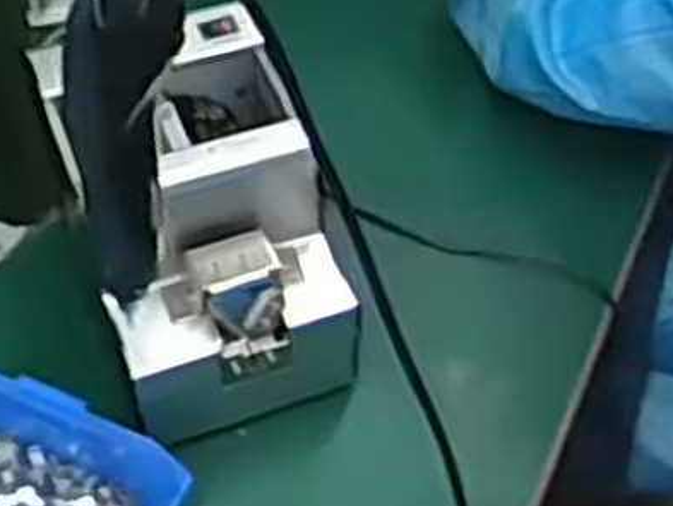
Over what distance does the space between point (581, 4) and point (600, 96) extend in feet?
0.205

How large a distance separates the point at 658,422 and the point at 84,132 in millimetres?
750

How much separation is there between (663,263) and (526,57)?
28.6 centimetres

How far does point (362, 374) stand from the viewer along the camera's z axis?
738 mm

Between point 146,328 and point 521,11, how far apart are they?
1.123 ft

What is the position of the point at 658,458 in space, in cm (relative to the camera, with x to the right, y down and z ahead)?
(29.6, 18.9, 113.9)

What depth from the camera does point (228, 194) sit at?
2.228 ft

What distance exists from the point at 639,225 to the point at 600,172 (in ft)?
0.158

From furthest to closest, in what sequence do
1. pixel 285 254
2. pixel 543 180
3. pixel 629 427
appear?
1. pixel 629 427
2. pixel 543 180
3. pixel 285 254

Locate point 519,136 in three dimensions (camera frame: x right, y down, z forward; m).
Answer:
(0.133, -0.084, 0.900)

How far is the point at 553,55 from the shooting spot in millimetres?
822

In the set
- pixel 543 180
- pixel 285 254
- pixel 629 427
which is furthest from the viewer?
pixel 629 427

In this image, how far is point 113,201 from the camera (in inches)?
21.73

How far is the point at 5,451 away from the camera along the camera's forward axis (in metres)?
0.700

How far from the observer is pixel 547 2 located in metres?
0.822

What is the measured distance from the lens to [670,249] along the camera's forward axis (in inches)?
40.82

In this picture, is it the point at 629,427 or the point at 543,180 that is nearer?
the point at 543,180

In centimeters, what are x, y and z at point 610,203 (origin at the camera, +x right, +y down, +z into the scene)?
(19.7, -3.6, 89.4)

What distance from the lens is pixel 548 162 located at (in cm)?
89.9

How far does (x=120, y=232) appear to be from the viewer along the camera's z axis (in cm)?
56.9

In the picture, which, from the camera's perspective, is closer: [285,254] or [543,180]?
[285,254]

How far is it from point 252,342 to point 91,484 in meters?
0.118
